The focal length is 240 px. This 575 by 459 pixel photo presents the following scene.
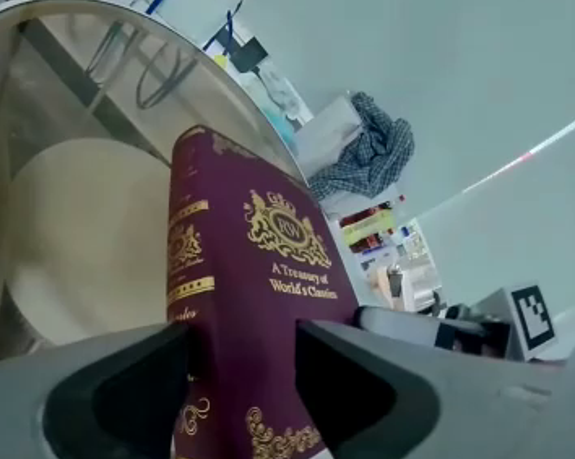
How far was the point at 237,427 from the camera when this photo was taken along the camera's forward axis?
88mm

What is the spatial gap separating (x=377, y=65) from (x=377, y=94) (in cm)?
9.2

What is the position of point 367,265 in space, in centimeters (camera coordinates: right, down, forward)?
(30.8, 13.8, 93.6)

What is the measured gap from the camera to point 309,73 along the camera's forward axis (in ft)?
2.272

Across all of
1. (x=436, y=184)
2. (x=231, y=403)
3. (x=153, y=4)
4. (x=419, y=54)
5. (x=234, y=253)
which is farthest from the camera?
(x=436, y=184)

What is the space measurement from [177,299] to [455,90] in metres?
0.950

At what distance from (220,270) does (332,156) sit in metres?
0.661

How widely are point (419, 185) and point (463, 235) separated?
0.374 metres

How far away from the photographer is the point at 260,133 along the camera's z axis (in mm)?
573

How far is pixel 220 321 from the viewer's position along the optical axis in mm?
102

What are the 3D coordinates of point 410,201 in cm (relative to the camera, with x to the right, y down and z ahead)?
(48.0, -10.1, 92.2)

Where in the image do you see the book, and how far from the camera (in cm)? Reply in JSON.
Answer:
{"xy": [244, 294], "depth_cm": 11.4}

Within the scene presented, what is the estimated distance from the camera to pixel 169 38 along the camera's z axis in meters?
0.328

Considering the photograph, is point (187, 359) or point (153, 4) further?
point (153, 4)

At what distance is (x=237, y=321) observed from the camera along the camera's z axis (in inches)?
4.22

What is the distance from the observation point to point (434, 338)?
16.2 cm

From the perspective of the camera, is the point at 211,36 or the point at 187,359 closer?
the point at 187,359

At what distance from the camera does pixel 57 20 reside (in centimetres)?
14.6
